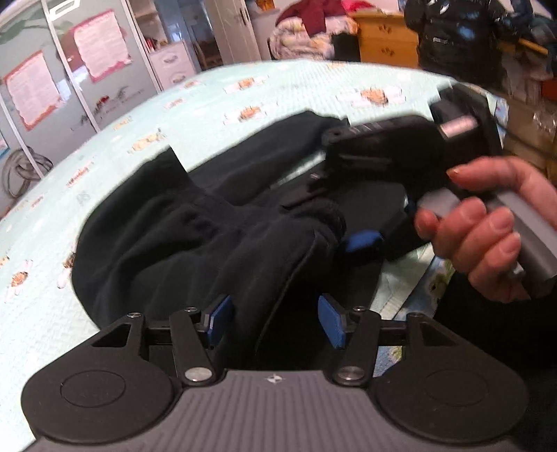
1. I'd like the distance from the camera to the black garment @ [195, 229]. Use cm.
25.0 cm
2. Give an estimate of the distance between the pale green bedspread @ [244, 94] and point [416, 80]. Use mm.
544 mm
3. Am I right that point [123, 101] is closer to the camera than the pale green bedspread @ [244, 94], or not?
no
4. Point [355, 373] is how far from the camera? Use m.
0.060 m
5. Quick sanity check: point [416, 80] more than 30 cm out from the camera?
yes
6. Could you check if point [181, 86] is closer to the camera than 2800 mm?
yes
